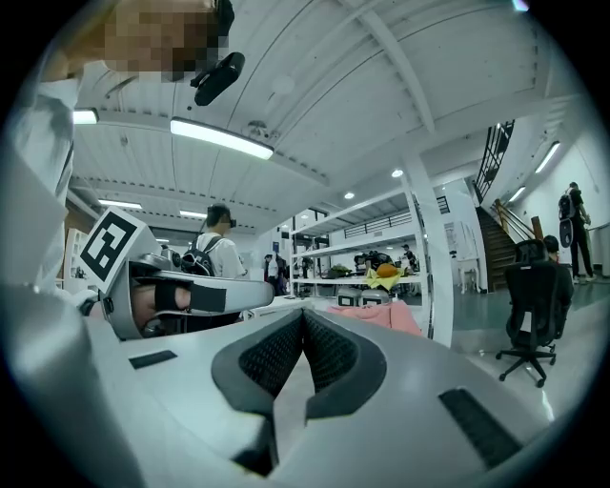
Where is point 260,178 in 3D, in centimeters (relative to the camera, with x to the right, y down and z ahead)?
(-83.1, -114.8, 245.6)

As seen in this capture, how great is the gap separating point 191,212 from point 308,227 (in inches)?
109.47

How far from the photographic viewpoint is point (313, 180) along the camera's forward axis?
7.689ft

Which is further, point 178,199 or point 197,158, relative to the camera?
point 178,199

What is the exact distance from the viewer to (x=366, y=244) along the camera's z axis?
1466 mm

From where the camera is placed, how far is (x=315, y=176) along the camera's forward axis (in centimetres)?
236.4

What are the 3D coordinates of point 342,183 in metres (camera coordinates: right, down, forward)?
(0.648, -1.024, 2.410)

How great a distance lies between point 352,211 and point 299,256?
3.543 feet

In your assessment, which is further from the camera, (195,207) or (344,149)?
(195,207)

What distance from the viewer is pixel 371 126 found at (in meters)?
1.445

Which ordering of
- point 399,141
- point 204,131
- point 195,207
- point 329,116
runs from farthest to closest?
point 195,207
point 399,141
point 329,116
point 204,131

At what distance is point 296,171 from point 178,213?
146.22 inches

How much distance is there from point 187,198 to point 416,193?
13.264 feet

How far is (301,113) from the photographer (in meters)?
1.297

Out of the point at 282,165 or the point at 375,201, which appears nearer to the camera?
the point at 375,201

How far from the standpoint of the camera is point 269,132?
1.523 meters

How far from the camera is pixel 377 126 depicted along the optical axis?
1.434m

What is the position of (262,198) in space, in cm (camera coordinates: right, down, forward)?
(-100.1, -98.1, 317.2)

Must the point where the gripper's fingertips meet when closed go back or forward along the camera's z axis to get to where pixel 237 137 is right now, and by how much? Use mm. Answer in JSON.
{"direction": "forward", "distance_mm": 1091}

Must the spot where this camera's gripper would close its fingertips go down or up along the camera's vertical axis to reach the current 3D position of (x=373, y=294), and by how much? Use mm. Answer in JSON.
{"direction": "down", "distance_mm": 539}

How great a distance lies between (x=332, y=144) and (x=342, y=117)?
1.435 feet

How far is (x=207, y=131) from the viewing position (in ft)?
3.345

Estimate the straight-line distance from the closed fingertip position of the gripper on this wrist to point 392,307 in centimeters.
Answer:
114.6

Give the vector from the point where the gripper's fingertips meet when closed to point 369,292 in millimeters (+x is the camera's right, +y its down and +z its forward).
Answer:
(731, 530, 1414)

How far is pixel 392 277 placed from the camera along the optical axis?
3.844ft

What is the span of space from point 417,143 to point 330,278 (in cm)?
219.4

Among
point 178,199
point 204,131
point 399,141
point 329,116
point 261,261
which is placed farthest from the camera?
point 261,261
